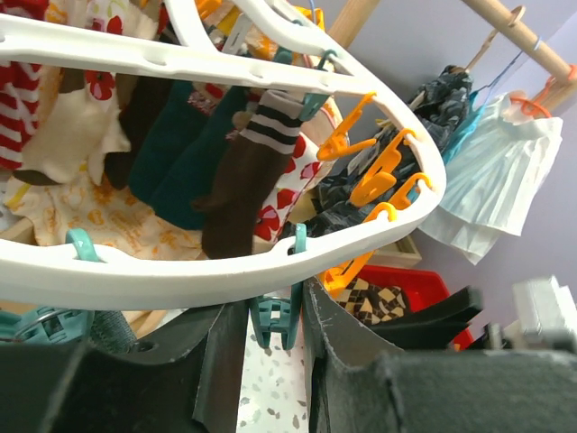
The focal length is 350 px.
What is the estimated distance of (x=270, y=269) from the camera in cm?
11.1

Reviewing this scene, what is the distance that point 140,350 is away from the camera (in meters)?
0.069

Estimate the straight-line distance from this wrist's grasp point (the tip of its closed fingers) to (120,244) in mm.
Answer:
496

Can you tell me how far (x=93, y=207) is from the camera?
0.569 metres

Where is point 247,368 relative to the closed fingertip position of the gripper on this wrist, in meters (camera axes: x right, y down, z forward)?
(-0.069, 0.221, 0.428)

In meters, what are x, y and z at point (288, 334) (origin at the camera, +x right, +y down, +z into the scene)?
(-0.002, 0.046, 0.140)

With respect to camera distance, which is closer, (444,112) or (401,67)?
(444,112)

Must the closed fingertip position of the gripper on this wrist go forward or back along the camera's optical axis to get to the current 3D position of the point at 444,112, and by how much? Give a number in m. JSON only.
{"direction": "forward", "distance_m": 0.365}

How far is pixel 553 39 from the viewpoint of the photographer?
30.25 inches

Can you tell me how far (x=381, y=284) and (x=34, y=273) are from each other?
32.43 inches

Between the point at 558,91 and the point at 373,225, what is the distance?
0.798 metres

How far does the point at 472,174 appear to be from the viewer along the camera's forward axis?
0.716 meters

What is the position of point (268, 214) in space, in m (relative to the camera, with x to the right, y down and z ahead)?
(-0.035, -0.007, 0.470)

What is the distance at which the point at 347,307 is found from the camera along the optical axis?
744 mm

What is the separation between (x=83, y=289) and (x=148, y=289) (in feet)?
0.050

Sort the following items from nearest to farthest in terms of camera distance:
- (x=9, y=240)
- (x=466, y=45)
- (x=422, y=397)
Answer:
(x=422, y=397), (x=9, y=240), (x=466, y=45)

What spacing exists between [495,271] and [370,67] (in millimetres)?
550

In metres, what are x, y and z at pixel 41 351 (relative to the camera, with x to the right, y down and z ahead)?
(-0.024, 0.013, 0.033)

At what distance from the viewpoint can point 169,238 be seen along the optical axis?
58.9 centimetres

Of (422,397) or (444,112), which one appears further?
(444,112)

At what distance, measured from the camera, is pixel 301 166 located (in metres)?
0.448

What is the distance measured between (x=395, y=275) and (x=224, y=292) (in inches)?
31.83

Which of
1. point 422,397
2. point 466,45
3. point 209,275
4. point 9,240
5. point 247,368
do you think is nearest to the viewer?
point 422,397

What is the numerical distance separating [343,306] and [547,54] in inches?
23.87

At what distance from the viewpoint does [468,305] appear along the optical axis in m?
0.253

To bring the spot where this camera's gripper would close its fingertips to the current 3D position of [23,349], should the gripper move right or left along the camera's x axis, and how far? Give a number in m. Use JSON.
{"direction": "left", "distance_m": 0.018}

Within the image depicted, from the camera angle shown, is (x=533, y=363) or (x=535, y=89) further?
(x=535, y=89)
